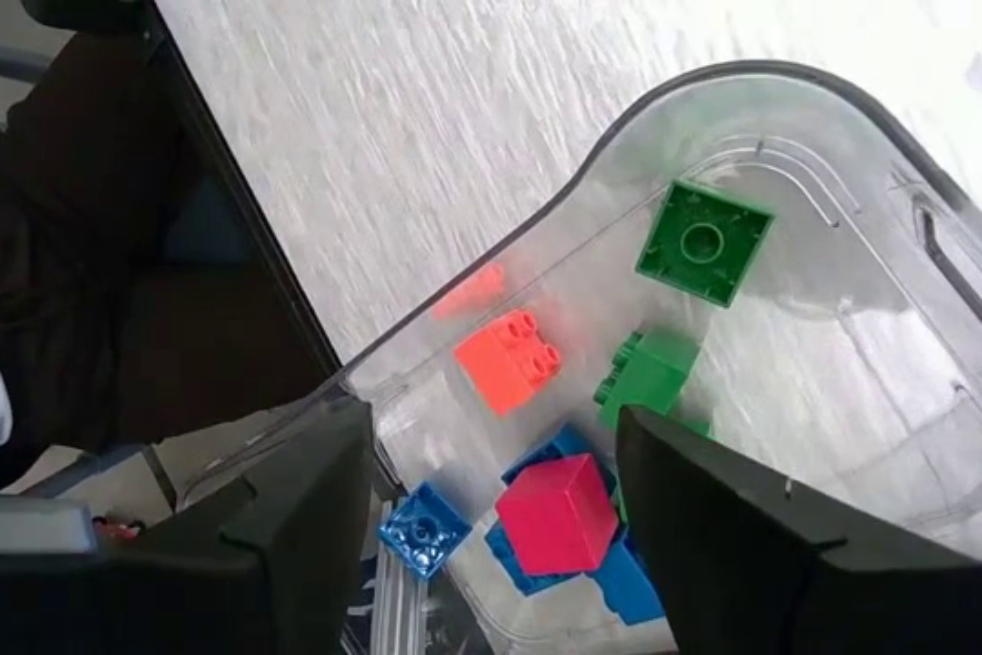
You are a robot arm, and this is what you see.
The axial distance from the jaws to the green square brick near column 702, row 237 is 9.4 centimetres.
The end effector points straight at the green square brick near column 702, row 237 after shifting 7.2 centimetres right and 1.6 centimetres up.
